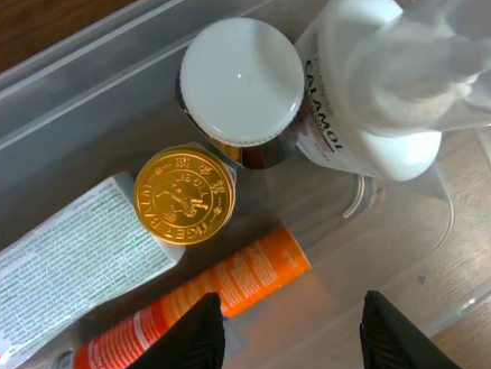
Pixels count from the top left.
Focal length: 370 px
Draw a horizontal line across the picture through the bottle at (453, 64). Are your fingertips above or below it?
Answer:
In the picture, the fingertips are below the bottle at (453, 64).
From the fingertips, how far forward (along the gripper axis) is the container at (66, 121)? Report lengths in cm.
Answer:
Estimated 11.0 cm.
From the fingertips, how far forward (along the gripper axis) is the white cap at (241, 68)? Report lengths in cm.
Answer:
Estimated 1.6 cm.
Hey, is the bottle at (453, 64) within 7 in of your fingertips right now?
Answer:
Yes
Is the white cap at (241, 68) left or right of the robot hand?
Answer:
For the white cap at (241, 68), it's left.
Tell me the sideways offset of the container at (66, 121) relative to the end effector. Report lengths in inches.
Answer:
Just about 4.6 in to the left.
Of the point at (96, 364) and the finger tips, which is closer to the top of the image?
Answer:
The finger tips are closer to the top edge than the point at (96, 364).
